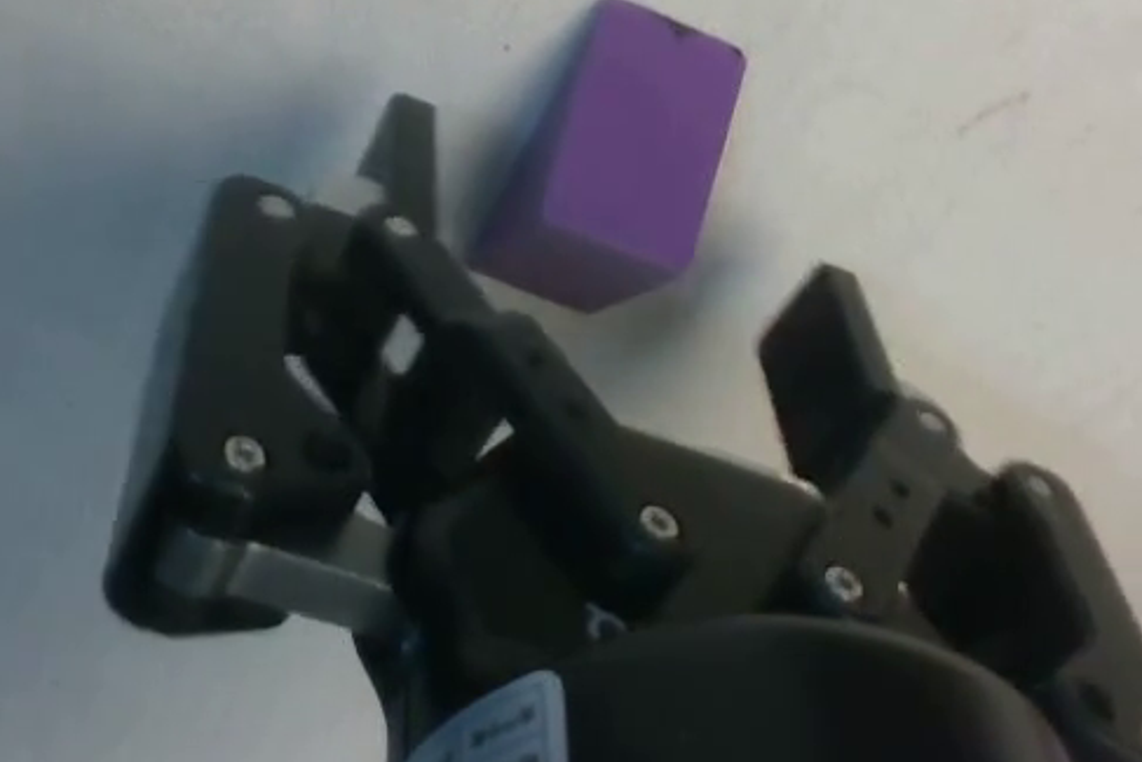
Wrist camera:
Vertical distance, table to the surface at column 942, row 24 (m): 0.00
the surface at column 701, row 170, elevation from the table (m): 0.02
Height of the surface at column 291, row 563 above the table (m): 0.13
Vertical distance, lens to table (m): 0.24
